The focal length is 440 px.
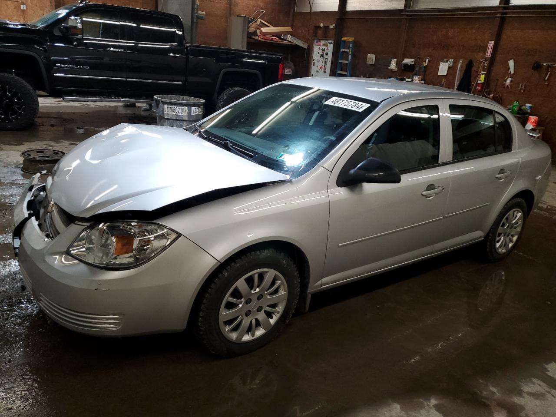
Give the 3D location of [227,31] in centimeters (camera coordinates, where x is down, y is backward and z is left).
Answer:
(-547, -1366, 156)

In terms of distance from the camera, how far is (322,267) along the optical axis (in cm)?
253

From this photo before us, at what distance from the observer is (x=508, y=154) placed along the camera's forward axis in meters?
3.48

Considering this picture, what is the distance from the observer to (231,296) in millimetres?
2238

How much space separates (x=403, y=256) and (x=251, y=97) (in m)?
1.66

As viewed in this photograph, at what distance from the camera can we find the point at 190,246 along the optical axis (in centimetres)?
200

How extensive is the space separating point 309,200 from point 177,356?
3.53 ft

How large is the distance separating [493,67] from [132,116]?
7.44 metres

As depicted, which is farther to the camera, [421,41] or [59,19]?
[421,41]

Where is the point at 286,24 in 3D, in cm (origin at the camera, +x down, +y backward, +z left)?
(-613, -1476, -28)

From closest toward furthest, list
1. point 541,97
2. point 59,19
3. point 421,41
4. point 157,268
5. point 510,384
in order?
point 157,268 → point 510,384 → point 59,19 → point 541,97 → point 421,41

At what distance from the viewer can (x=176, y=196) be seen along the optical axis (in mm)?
2055

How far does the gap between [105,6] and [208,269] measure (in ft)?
21.4

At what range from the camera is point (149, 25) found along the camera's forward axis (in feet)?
24.2

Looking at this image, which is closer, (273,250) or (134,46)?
(273,250)

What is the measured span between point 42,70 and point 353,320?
245 inches

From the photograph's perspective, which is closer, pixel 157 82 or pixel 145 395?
pixel 145 395

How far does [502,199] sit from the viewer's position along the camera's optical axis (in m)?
3.50

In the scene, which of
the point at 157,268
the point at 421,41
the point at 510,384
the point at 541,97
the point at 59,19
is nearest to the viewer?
the point at 157,268

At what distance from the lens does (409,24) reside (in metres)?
10.7

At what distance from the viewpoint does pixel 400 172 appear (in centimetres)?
278

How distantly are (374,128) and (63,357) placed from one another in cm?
210

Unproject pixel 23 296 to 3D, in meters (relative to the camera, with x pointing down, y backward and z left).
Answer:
(0.54, -2.71, 1.56)
